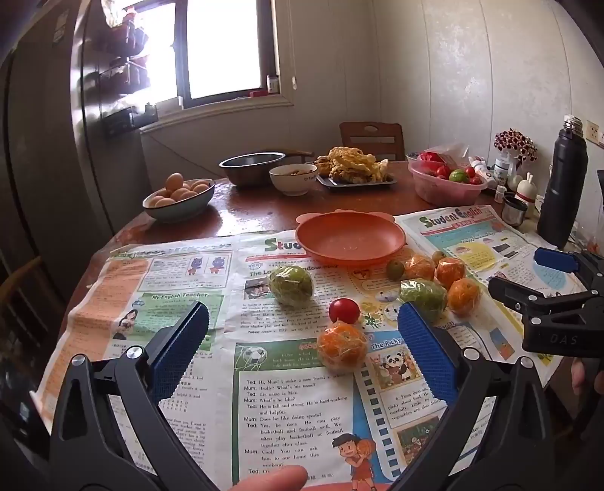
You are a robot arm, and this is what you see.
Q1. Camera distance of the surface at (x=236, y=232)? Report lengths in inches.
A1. The camera is separated from the surface at (x=236, y=232) by 15.9in.

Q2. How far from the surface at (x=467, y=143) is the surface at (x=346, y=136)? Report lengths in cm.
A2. The real-world distance between the surface at (x=346, y=136) and the surface at (x=467, y=143) is approximately 65.8cm.

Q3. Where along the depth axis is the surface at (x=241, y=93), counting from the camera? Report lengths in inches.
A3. The surface at (x=241, y=93) appears at a camera distance of 46.0in.

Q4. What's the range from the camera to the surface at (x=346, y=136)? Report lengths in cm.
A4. From the viewpoint of this photo, the surface at (x=346, y=136) is 119.1cm away.

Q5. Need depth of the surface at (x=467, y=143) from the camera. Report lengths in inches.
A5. Relative to the camera, the surface at (x=467, y=143) sits at a depth of 32.4in.

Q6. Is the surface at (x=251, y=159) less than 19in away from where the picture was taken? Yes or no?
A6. no

